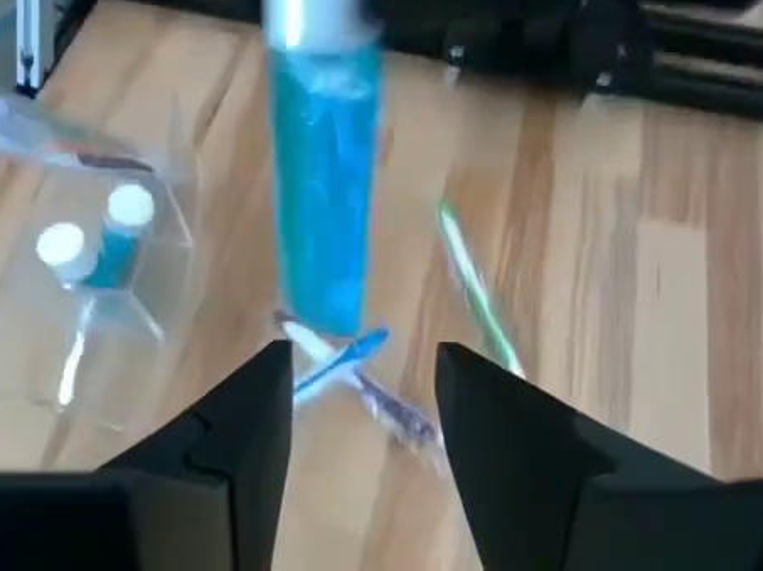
Question: The white cap near (64,253) width?
[A] 15 millimetres
[B] 28 millimetres
[C] 55 millimetres
[D] 8 millimetres
Answer: B

